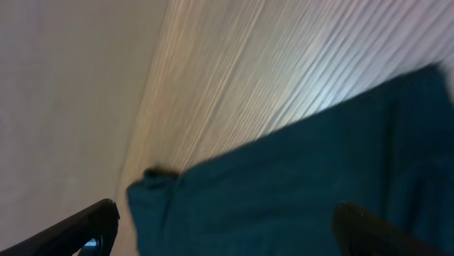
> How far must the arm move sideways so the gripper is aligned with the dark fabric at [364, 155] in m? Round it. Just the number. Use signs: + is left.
-0.15
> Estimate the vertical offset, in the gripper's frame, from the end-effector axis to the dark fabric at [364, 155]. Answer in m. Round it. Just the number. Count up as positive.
-0.05
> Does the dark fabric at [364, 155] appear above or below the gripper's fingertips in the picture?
above
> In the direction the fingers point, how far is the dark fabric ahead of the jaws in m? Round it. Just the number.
0.13
